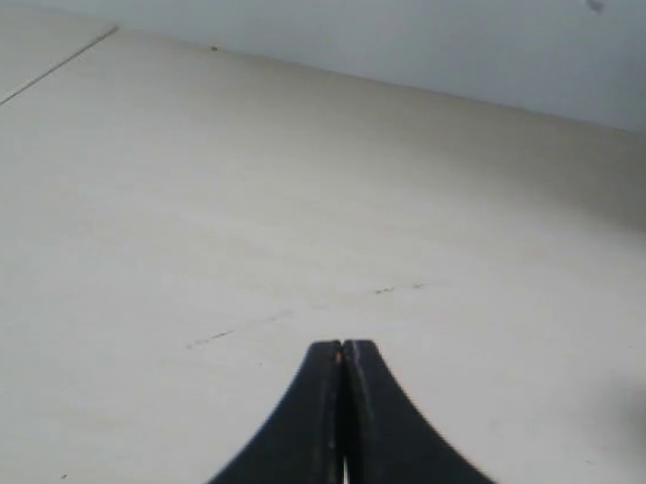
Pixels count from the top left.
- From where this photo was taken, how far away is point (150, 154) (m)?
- I'd estimate 0.482 metres.
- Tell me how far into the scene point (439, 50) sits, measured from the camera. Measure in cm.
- Roughly 63.2 centimetres.
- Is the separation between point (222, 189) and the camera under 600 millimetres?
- yep
